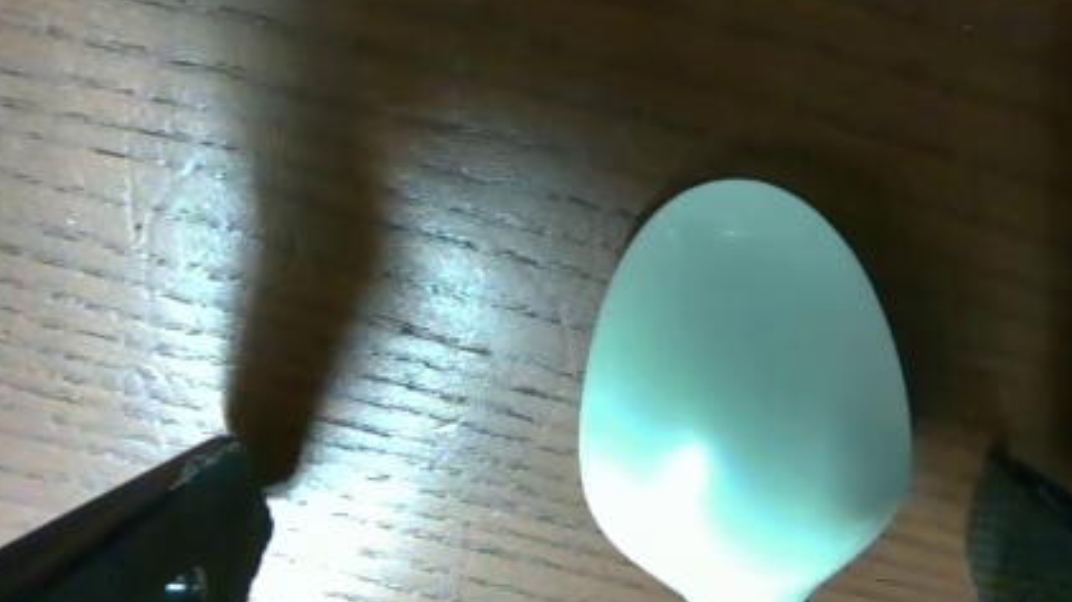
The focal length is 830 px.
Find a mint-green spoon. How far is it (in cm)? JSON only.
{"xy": [745, 425], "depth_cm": 8.0}
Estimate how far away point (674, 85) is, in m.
0.07
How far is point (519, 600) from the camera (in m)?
0.11
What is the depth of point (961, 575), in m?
0.10
